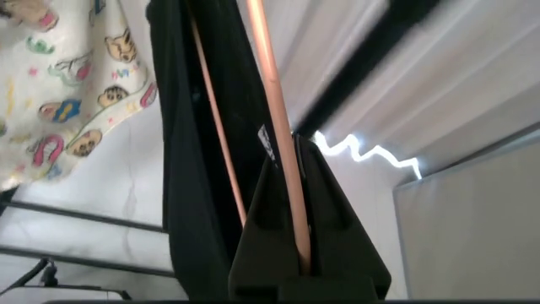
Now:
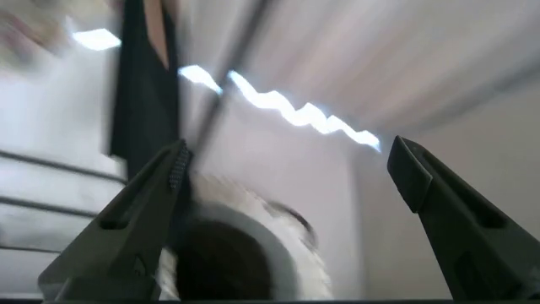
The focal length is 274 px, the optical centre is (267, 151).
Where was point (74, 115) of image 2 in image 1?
[112, 161]
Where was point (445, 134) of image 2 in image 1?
[503, 164]
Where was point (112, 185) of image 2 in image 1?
[148, 231]
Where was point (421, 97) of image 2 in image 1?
[471, 122]
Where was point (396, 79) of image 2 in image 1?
[441, 106]
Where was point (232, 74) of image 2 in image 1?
hidden
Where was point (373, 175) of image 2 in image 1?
[418, 204]
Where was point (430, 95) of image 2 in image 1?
[482, 120]
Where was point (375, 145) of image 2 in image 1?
[419, 171]
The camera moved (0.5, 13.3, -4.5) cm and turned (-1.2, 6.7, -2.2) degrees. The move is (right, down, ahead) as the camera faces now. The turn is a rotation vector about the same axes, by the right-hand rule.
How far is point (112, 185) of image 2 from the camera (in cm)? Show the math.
In image 1: (148, 231)
Lens distortion: small
Without the rotation = (148, 231) rotated by (1.2, -6.7, 2.2) degrees = (105, 224)
Shift in y = 224 - 185 = 39 px
Pixels from centre = 224 - 151 = 73 px
Depth = (focal length * move down - pixels from centre * move ahead) / shift = (274 * 13.3 - 73 * (-4.5)) / 39 = (3644.2 - (-328.5)) / 39 = 3972.7 / 39 = 101.9 cm
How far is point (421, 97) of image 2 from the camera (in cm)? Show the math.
In image 1: (471, 122)
Lens distortion: small
Without the rotation = (471, 122) rotated by (1.2, -6.7, 2.2) degrees = (426, 125)
Shift in y = 125 - 97 = 28 px
Pixels from centre = 125 - 151 = -26 px
Depth = (focal length * move down - pixels from centre * move ahead) / shift = (274 * 13.3 - (-26) * (-4.5)) / 28 = (3644.2 - 117) / 28 = 3527.2 / 28 = 126.0 cm
